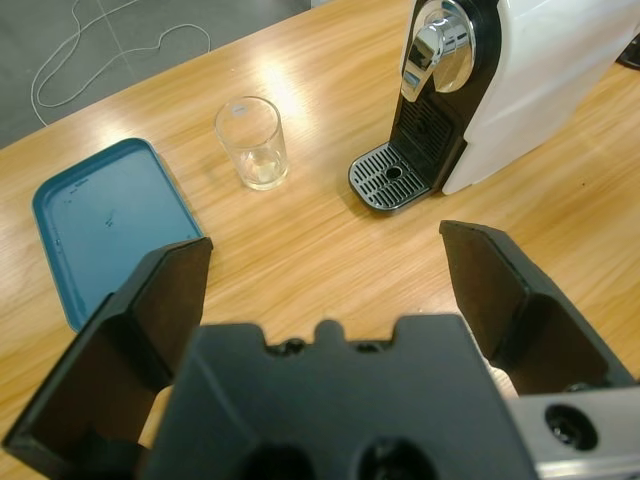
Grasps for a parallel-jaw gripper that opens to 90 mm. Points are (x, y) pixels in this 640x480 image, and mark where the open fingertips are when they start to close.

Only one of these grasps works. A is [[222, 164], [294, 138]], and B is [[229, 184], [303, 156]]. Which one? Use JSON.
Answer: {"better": "A", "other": "slips"}

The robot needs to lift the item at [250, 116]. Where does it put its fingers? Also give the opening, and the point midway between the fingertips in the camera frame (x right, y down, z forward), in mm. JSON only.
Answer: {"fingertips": [[214, 147], [288, 124]], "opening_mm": 90, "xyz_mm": [-87, -144, 347]}

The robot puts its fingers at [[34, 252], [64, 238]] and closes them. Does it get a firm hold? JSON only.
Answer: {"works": true}

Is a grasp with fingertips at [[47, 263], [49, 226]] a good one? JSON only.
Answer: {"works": false, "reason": "slips"}

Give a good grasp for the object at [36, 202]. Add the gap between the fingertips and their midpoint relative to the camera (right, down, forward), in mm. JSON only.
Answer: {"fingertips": [[42, 263], [63, 251]], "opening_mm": 28, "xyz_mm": [-335, -3, 358]}

